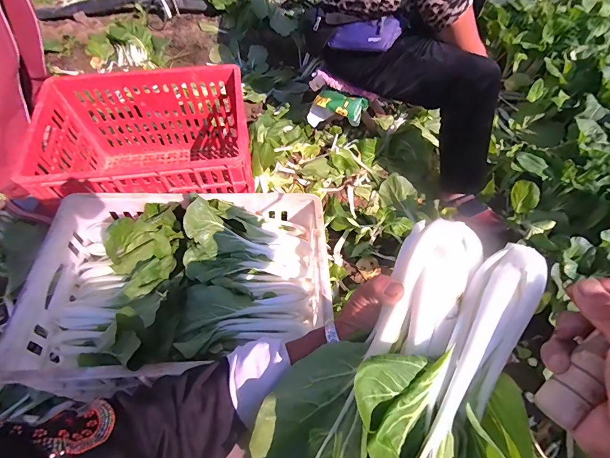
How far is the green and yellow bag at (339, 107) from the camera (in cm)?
112.8
